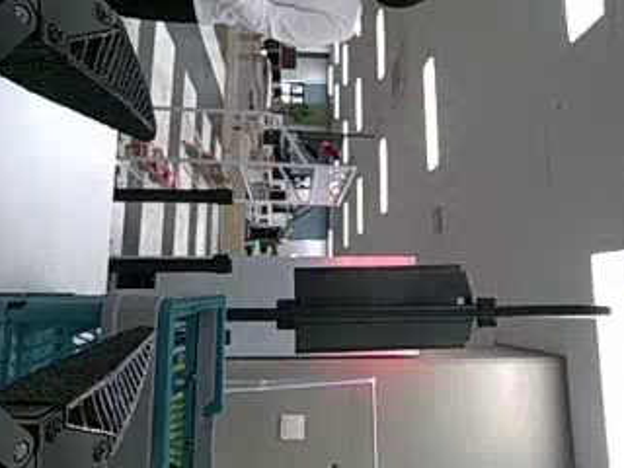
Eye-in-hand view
**Question:** How far away does the crate @ (186, 389) sit from the point where this was shot?
**Answer:** That's 0.63 metres.

**Question:** Given 1.3 metres, is point (385, 400) nearer the camera than that? Write 1 for yes and 0 for no.
**Answer:** 0

**Question:** How far does the camera sit from point (539, 260)?
**Answer:** 2.64 metres, roughly.

**Question:** What's the camera's distance to point (527, 408)?
**Answer:** Estimated at 2.30 metres.

**Question:** Point (20, 176) or point (131, 262), which one's closer?
**Answer:** It looks like point (20, 176) is nearer.

**Question:** What's the depth of point (498, 207) in this frame?
**Answer:** I'd estimate 3.17 metres.

**Question:** Please determine how far apart point (20, 176) and the crate @ (186, 389) are.
**Answer:** About 0.36 metres apart.

